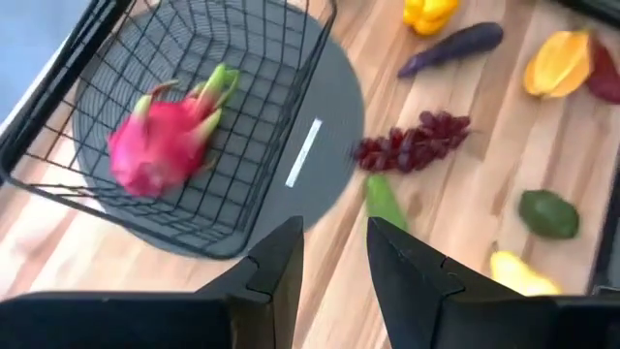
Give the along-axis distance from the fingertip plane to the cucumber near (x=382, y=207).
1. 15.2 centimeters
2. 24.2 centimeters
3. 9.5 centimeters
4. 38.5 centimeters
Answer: 2
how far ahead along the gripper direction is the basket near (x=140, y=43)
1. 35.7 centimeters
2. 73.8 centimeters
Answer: 1
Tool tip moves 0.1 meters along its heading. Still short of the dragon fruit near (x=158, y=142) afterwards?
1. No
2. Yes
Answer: 2
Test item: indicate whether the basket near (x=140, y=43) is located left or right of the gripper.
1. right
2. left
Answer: 2
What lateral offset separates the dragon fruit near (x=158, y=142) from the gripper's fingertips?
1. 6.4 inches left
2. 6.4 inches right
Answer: 1
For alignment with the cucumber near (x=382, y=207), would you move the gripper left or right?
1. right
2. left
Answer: 1
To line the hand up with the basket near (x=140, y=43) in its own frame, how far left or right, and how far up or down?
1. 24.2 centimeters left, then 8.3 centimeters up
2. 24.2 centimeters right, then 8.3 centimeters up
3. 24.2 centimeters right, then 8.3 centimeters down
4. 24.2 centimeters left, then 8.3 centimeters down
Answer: 1
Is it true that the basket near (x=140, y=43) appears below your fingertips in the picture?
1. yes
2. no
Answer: 2
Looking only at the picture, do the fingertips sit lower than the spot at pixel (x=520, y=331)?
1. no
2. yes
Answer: 1
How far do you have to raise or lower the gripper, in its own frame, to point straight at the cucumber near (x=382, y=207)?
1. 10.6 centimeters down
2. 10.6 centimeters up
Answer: 1
